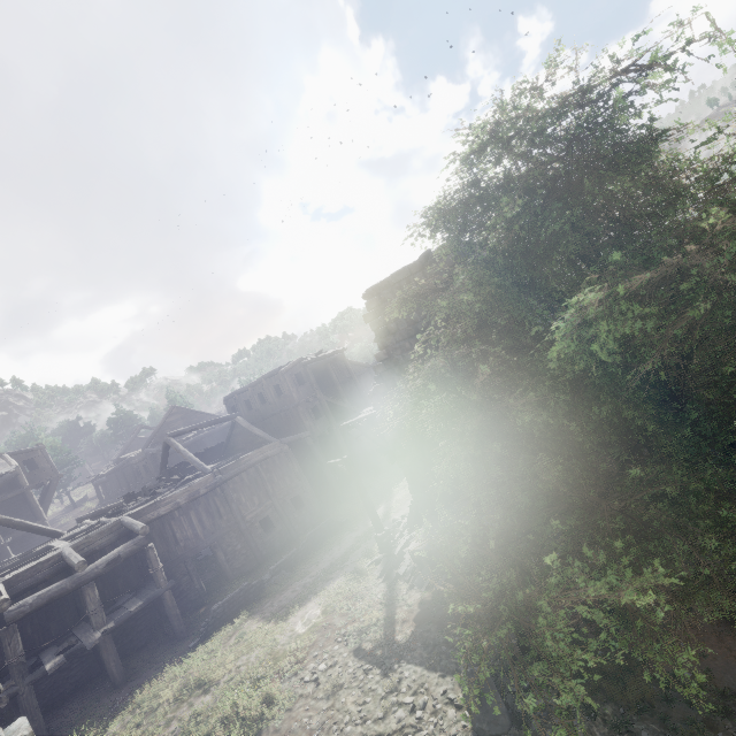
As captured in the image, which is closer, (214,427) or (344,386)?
(344,386)

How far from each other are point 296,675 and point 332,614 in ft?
8.37

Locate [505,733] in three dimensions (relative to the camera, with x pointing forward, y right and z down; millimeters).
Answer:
(7270, 2715, 7213)

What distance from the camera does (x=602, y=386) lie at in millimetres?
5535

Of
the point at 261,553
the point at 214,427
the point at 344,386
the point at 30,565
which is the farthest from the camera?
the point at 214,427

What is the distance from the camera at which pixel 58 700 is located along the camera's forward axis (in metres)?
14.0

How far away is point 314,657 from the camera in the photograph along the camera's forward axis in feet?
37.6

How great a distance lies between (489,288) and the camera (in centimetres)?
619

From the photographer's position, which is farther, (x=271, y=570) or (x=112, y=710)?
(x=271, y=570)

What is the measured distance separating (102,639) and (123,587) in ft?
9.28

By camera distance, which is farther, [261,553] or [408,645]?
[261,553]

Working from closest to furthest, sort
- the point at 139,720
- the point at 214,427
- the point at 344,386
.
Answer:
the point at 139,720 < the point at 344,386 < the point at 214,427

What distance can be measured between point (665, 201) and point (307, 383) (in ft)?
80.1

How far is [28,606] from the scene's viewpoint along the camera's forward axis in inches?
509

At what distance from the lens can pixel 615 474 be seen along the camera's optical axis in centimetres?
561

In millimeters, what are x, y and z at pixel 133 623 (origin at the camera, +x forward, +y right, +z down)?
(16422, -10443, 11418)

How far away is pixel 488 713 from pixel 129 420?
64.8 m

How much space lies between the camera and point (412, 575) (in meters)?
13.6

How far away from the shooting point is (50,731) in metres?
12.7

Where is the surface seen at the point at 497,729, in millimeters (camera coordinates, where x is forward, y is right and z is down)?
(7320, 2574, 7194)

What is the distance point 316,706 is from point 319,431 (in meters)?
18.4

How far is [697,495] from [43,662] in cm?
1965

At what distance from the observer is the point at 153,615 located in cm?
1694
